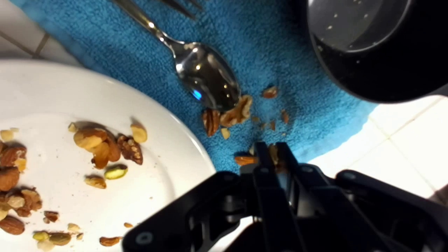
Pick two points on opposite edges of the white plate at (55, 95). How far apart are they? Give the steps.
True size ≈ 12.4 cm
Edges: (27, 156), (208, 156)
Apparent size = 208 − 27 = 181 px
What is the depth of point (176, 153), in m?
0.173
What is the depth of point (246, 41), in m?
0.153
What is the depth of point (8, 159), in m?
0.166
